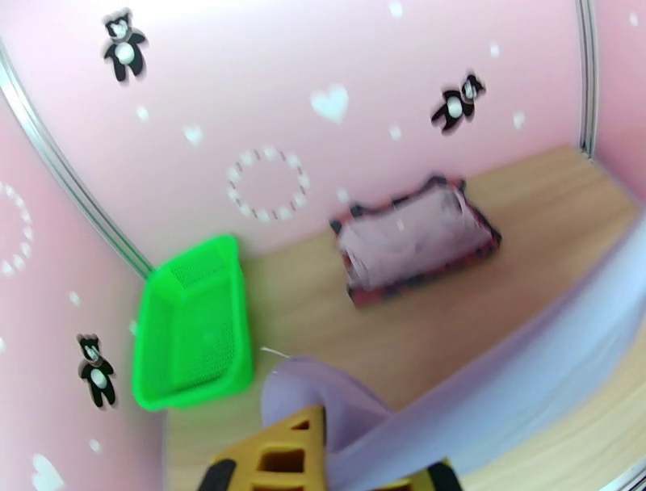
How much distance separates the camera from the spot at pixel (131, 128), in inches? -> Approximately 20.9 inches
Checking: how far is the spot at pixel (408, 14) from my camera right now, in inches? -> Approximately 18.6 inches
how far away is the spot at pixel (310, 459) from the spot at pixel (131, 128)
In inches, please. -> Approximately 26.0 inches
